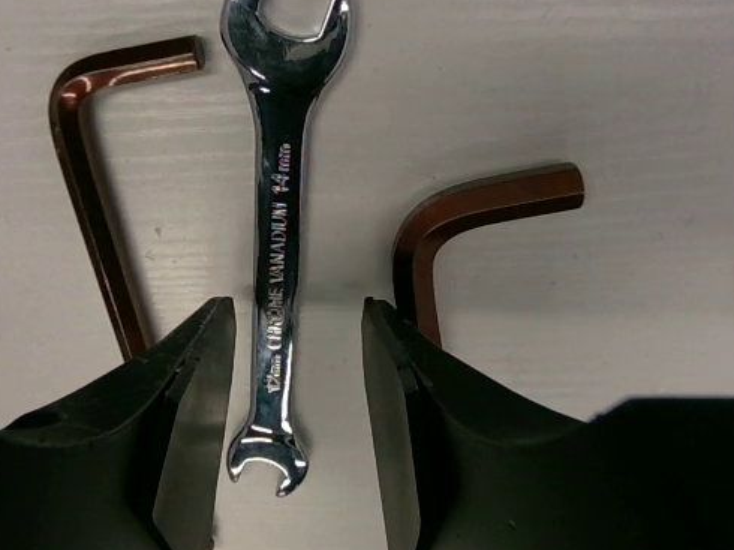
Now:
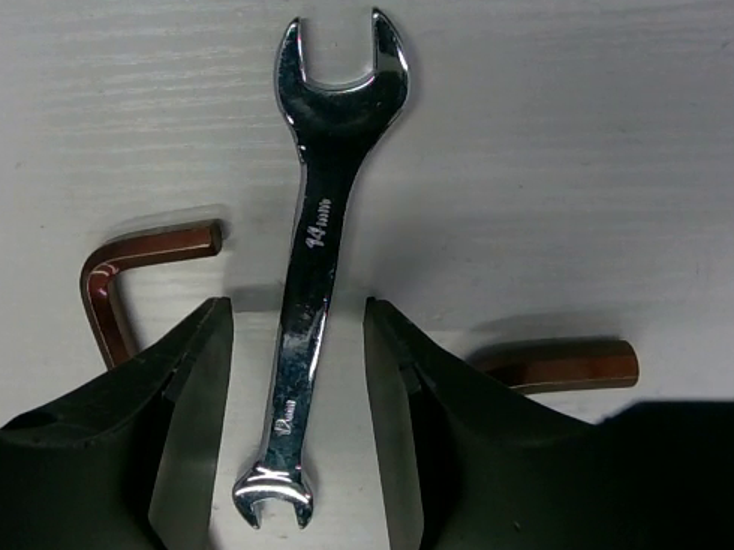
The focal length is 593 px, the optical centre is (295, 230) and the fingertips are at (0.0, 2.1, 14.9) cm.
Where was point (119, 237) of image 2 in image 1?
[91, 54]
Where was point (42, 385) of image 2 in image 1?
[4, 242]
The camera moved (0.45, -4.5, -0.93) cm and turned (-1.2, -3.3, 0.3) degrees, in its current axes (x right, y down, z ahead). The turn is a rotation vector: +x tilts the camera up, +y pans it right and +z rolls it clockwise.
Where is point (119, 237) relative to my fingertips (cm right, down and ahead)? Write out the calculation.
In image 1: (91, 54)
Lens distortion: small
Without the rotation = (91, 54) rotated by (1.2, 3.3, -0.3) degrees = (126, 45)
Parallax in y = 45 - 237 = -192 px
Pixels from centre = 45 - 230 = -185 px
Depth = (focal length × move down - pixels from centre × move ahead) / parallax = (593 × (-4.5) - (-185) × (-0.93)) / (-192) = (-2668.5 - 172.05) / (-192) = -2840.55 / (-192) = 14.8 cm
Right of the camera = (x - centre x) × depth / focal length = (119 - 295) × 14.8 / 593 = -4.4 cm
Down from the camera = (y - centre y) × depth / focal length = (237 - 230) × 14.8 / 593 = 0.2 cm
From the fingertips = (right, down, depth) - fingertips = (-4.4, 0.2, 14.8) - (0.0, 2.1, 14.9) = (-4.4, -1.9, -0.1) cm
Between the fingers? maybe
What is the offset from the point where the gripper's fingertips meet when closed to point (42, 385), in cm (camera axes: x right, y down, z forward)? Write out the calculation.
In image 1: (4, 242)
Lens distortion: small
Without the rotation = (4, 242) rotated by (1.2, 3.3, -0.3) degrees = (45, 231)
Parallax in y = 231 - 385 = -154 px
Pixels from centre = 231 - 230 = 1 px
Depth = (focal length × move down - pixels from centre × move ahead) / parallax = (593 × (-4.5) - 1 × (-0.93)) / (-154) = (-2668.5 - (-0.93)) / (-154) = -2667.57 / (-154) = 17.3 cm
Right of the camera = (x - centre x) × depth / focal length = (42 - 295) × 17.3 / 593 = -7.4 cm
Down from the camera = (y - centre y) × depth / focal length = (385 - 230) × 17.3 / 593 = 4.5 cm
From the fingertips = (right, down, depth) - fingertips = (-7.4, 4.5, 17.3) - (0.0, 2.1, 14.9) = (-7.4, 2.4, 2.4) cm
Between the fingers? no
